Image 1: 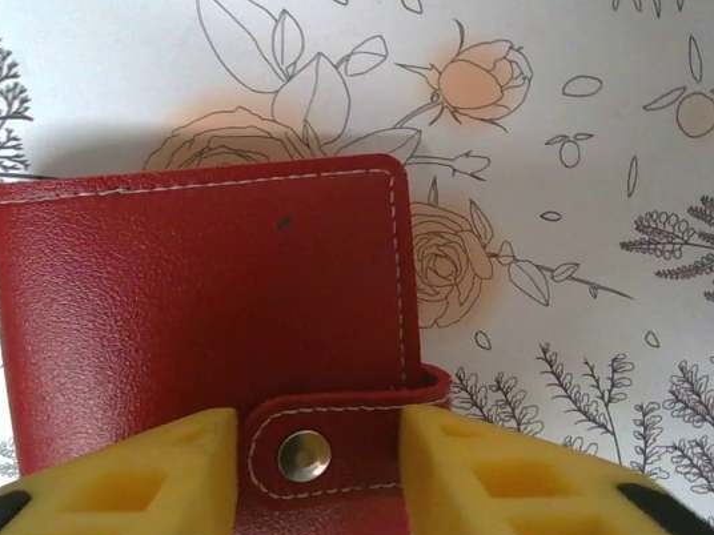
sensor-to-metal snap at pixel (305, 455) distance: 89 mm
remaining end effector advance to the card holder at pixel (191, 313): 6 mm
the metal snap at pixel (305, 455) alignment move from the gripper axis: 3 mm to the left / 1 mm down
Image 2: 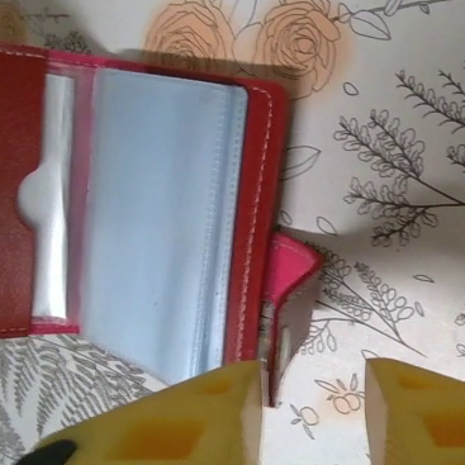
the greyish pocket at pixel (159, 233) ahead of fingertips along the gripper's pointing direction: 65 mm
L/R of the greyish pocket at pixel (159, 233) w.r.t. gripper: left
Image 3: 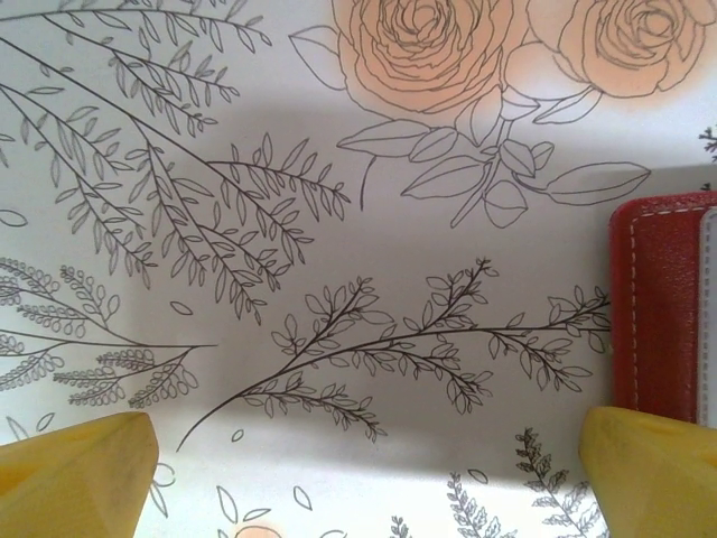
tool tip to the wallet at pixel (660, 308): 63 mm
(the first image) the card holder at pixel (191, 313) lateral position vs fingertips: 22 mm to the left
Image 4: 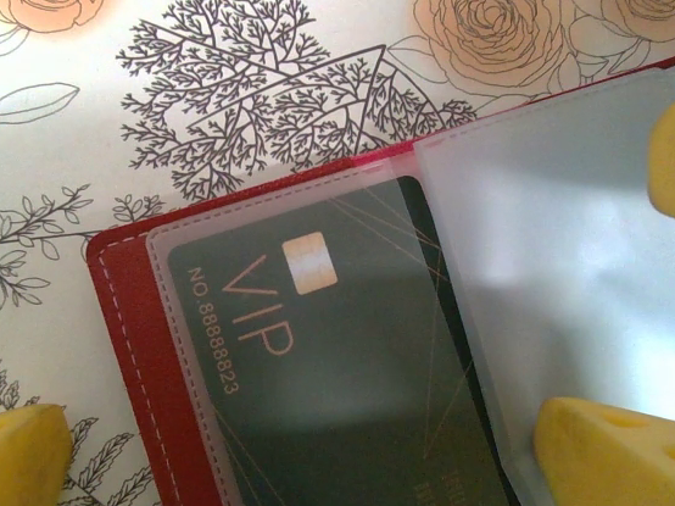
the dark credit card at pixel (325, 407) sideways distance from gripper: 5 mm to the right
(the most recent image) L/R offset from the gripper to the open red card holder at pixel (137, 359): 32 mm to the left
